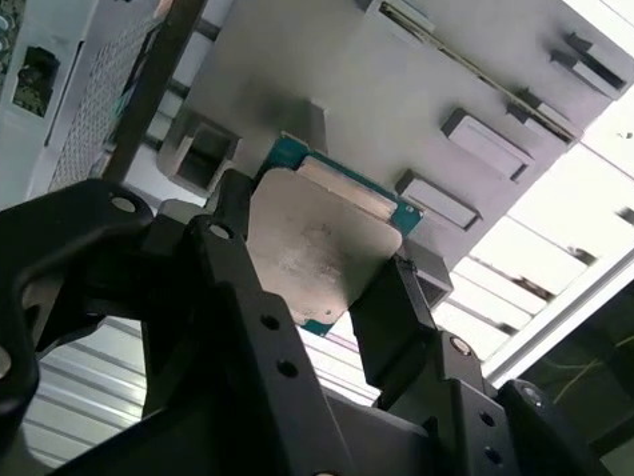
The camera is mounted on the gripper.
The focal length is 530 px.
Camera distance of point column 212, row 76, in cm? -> 31.2 cm
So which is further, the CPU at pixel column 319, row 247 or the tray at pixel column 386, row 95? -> the tray
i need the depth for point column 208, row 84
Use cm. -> 31.4 cm
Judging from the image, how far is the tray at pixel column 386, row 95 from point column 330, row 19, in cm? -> 5.5 cm
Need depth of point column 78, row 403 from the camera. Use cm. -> 45.5 cm
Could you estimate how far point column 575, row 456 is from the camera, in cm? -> 9.9 cm
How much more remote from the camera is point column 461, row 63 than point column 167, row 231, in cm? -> 20.2 cm
